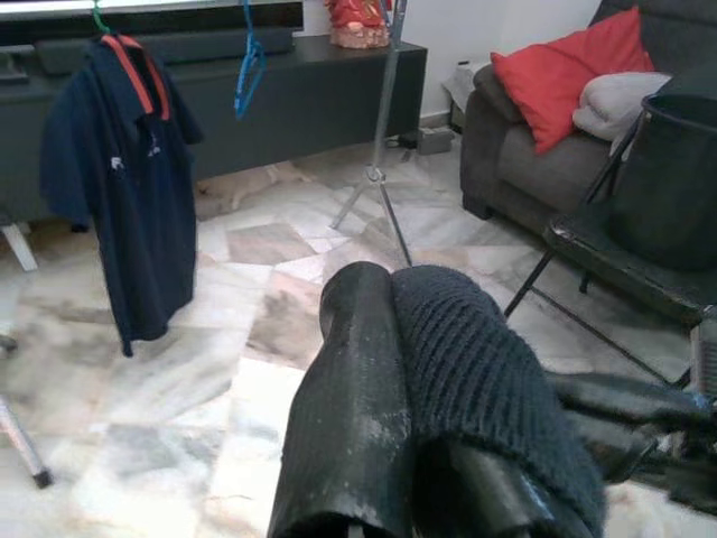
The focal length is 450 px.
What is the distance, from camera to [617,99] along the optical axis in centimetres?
122.3

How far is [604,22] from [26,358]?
6.434ft

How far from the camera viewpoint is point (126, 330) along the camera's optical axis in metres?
0.984

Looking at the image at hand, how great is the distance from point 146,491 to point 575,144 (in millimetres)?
1387

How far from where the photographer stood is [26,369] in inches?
42.69

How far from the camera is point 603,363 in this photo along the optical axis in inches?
46.71

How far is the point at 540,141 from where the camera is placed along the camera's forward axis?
1.353 meters

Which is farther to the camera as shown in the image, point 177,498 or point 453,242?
point 453,242

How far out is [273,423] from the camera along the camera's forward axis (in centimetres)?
100.1

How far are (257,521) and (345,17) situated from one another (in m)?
1.594

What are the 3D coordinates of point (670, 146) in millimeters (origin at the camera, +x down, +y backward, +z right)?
(-231, -838, 582)

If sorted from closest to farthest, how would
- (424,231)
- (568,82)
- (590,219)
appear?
1. (590,219)
2. (568,82)
3. (424,231)

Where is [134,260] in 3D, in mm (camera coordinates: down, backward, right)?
(-20, -925, -455)

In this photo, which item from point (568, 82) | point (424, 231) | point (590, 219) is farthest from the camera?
point (424, 231)

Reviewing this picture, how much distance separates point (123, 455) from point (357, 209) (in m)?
1.133

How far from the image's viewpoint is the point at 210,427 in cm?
98.4

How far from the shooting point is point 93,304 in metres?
1.268

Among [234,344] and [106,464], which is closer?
[106,464]

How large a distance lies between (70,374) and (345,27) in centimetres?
140.9

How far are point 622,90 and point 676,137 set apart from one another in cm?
48.7

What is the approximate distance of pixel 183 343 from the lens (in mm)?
1172

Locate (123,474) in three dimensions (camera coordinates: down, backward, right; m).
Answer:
(0.406, -0.896, -0.464)
